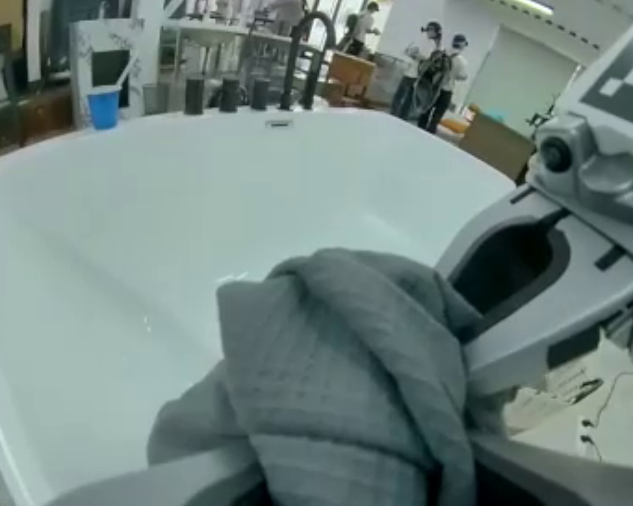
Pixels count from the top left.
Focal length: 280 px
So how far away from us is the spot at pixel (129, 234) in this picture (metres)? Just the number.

0.620

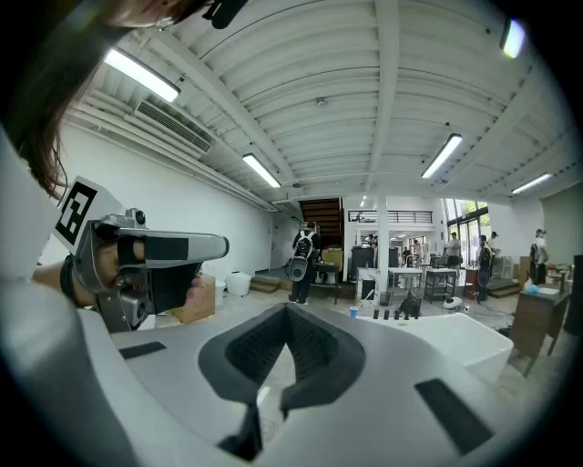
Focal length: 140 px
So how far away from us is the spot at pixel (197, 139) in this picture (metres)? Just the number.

1.515

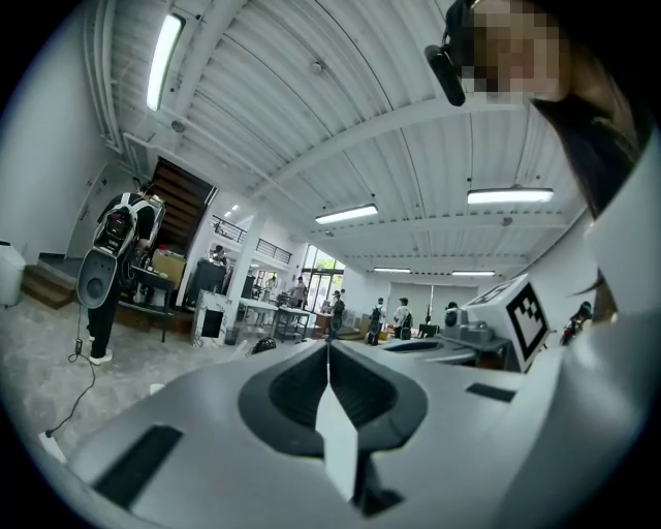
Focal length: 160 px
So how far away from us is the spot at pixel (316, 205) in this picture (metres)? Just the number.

2.840

